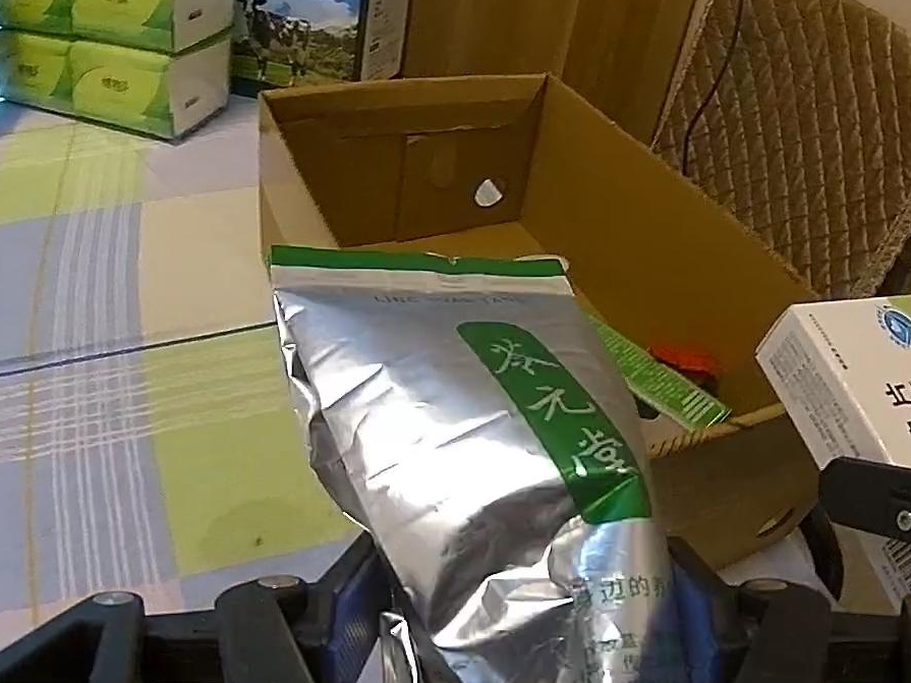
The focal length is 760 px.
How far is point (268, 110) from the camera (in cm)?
41.3
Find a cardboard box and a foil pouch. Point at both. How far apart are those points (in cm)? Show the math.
Cardboard box: pixel (464, 166), depth ≈ 54.5 cm
Foil pouch: pixel (464, 404), depth ≈ 13.9 cm
Offset in the image plane ≈ 15.7 cm
Depth offset = 54.5 - 13.9 = 40.6 cm
Total distance = √(offset in the image plane² + depth offset²) = √(15.7² + 40.6²) = 43.5 cm
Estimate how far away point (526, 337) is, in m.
0.157
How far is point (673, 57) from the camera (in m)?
1.062
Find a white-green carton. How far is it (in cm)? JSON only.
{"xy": [871, 377], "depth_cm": 20.7}
